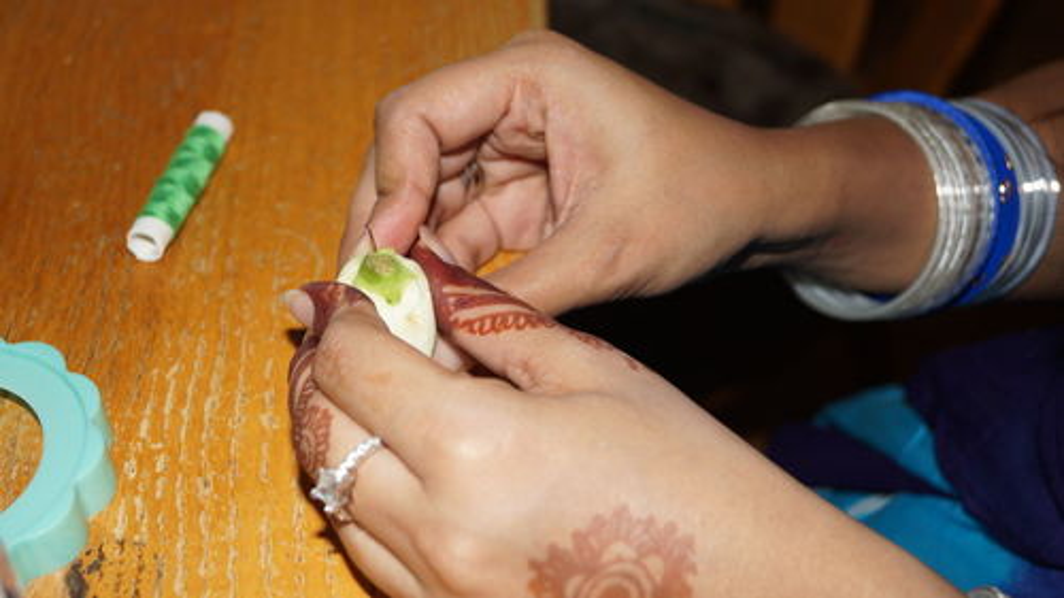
Prompt: How wide does the hand have to open to take the green thread spool? Tell me briefly.
Response: About 1.3 cm.

Prompt: Which would need a longer box to fit in, the green thread spool or the silver ring? Tell me briefly.
Response: It's the green thread spool.

Prompt: Judging by the image, how wide do you think the silver bangle at (952, 218) is? Tell me briefly.
Response: Just about 6.3 cm.

Prompt: closer one? the silver bangle at (952, 218) / the silver ring
Tell me briefly.
Response: The silver ring is closest.

Prompt: I want to know how far the silver bangle at (952, 218) is from the green thread spool at (179, 186). Tell me briefly.
Response: Just about 23.1 cm.

Prompt: Camera distance of the green thread spool? Tell me briefly.
Response: Its depth is about 40.7 cm.

